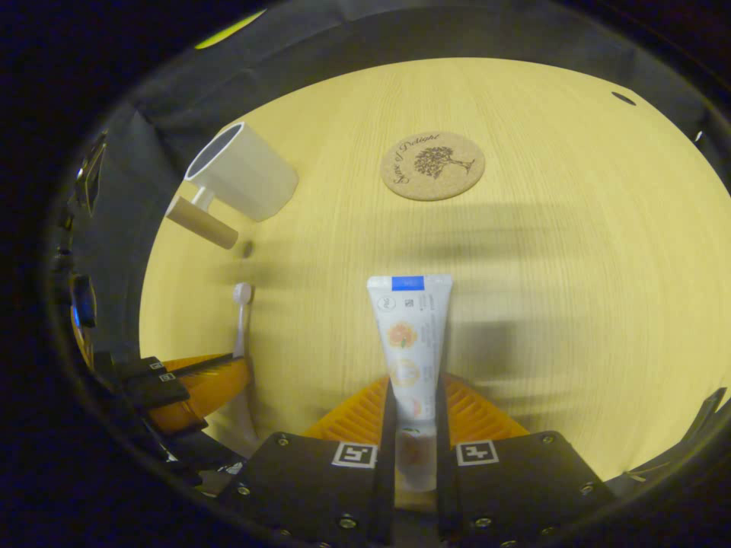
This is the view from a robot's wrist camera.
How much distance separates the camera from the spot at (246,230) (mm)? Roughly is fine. It's about 246 mm away.
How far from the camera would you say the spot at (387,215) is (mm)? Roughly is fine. It's roughly 184 mm from the lens.
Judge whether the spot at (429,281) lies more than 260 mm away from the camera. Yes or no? no
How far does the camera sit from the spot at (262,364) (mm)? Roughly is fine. It's about 188 mm away.
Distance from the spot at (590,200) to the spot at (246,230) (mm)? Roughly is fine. Around 329 mm, point to point.
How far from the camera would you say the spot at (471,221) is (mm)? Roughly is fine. The camera is 157 mm from the spot at (471,221).
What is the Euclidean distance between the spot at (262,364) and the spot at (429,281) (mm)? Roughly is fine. That's roughly 162 mm.
